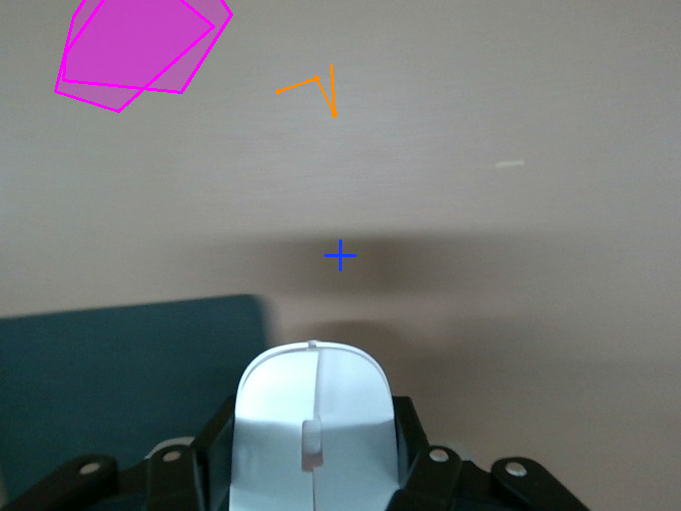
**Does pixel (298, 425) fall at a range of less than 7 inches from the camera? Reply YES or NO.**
YES

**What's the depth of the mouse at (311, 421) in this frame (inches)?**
5.3 inches

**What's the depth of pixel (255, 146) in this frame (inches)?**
7.8 inches

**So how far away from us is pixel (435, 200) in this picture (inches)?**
7.8 inches

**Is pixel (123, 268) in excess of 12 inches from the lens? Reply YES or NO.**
NO

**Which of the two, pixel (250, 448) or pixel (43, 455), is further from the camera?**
pixel (43, 455)

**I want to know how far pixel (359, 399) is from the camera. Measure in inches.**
5.4 inches

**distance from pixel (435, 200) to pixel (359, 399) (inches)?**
4.1 inches

